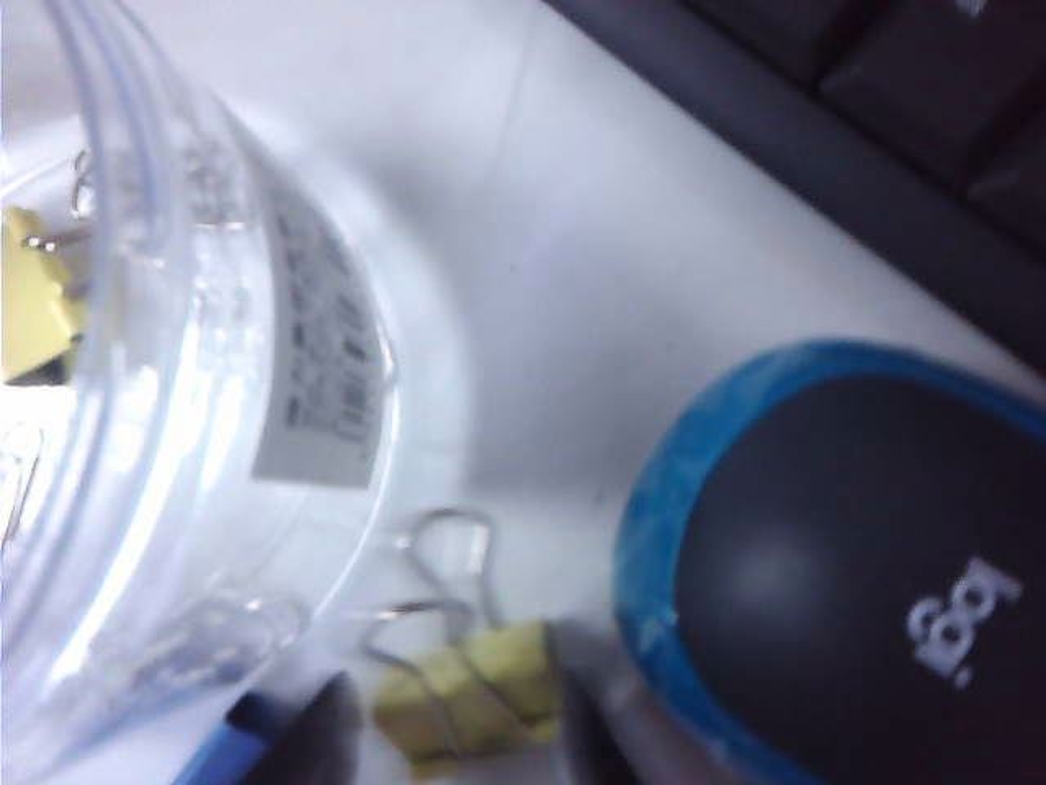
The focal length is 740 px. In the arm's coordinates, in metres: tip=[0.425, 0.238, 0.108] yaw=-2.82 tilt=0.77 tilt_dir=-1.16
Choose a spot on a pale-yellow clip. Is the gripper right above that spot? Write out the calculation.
Pale-yellow clip: pixel (466, 689)
Going straight down, the gripper lands at: (481, 663)
Offset right in the image ≈ -0.002 m
Offset up in the image ≈ -0.003 m
Image right, in the arm's axes = (cos(yaw), sin(yaw)) = (cos(-2.82), sin(-2.82)) = (-0.949, -0.316)
Image up, in the arm's axes = (-sin(yaw), cos(yaw)) = (0.316, -0.949)
Move = offset right · image right + offset up · image up = -0.002 · (-0.949, -0.316) + (-0.003) · (0.316, -0.949) = (0.001, 0.003) m
Target = tip + move = (0.425, 0.238) + (0.001, 0.003) = (0.426, 0.241) m
Distance to move = √(0.001² + 0.003²) = 0.003 m
Lined up (within 0.02 m)? 0.003 < 0.02, so yes
